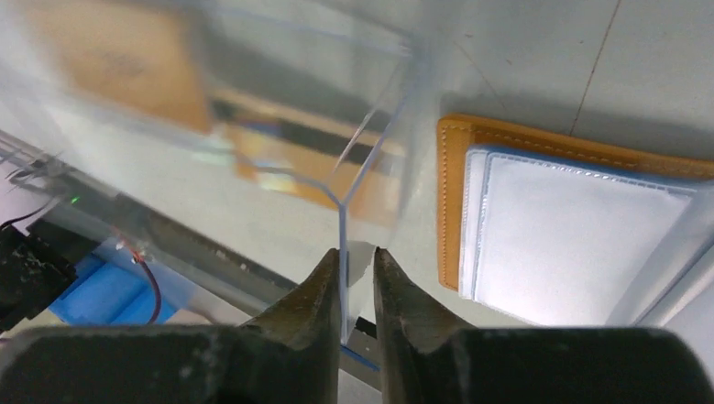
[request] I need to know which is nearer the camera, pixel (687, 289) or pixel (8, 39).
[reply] Pixel (687, 289).
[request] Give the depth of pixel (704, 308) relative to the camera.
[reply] About 119 millimeters.
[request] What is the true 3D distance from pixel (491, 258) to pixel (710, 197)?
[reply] About 74 millimeters.
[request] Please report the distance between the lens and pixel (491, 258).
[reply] About 160 millimeters.
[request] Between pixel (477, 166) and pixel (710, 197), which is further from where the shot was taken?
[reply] Pixel (477, 166).
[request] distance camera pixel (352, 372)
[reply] About 396 millimeters.
